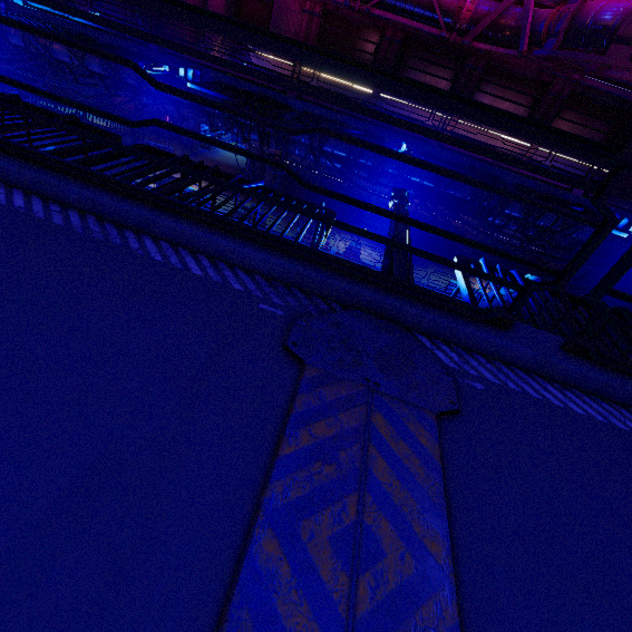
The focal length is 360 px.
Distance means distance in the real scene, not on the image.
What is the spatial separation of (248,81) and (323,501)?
14508mm

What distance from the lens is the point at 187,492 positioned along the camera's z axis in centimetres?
132

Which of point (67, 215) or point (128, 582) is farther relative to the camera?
point (67, 215)

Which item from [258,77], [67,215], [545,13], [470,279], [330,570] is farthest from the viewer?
[470,279]

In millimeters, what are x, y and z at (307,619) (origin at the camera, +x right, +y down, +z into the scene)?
(-30, 949, 1110)

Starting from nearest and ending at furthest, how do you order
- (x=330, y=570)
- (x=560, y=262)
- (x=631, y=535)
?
(x=330, y=570) → (x=631, y=535) → (x=560, y=262)

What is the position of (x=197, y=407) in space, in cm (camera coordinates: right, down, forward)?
(-55, 42, 161)

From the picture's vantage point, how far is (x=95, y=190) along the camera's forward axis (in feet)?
8.71

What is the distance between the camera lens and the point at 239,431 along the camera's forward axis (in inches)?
62.2

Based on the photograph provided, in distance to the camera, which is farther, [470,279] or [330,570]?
[470,279]

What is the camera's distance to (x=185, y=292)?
224 centimetres

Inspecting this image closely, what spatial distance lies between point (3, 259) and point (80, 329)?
767 mm

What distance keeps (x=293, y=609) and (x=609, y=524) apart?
5.40 ft

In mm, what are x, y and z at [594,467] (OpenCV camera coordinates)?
(1570, 859, 2090)

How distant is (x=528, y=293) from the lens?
258cm

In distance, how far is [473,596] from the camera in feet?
4.41

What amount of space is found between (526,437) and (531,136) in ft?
5.60

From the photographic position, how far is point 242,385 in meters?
1.79

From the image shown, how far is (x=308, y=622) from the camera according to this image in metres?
1.10

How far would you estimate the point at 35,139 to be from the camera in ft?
13.3

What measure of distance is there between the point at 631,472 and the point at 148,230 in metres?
3.49

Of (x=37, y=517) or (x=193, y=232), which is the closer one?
(x=37, y=517)

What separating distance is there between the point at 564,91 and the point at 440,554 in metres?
27.5
